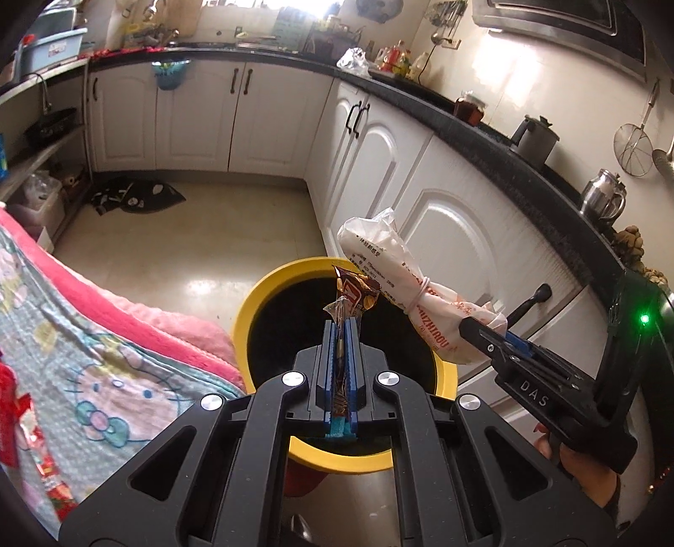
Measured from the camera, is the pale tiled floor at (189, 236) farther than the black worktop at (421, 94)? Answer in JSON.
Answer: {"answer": true}
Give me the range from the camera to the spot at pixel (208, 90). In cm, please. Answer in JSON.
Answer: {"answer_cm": 85.6}
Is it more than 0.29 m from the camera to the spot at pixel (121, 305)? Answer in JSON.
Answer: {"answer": false}
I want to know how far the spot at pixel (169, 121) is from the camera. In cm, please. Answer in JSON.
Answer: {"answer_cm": 89.8}
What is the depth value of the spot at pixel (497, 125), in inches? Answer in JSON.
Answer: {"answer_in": 32.0}
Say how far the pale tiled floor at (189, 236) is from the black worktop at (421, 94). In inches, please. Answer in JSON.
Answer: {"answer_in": 41.0}
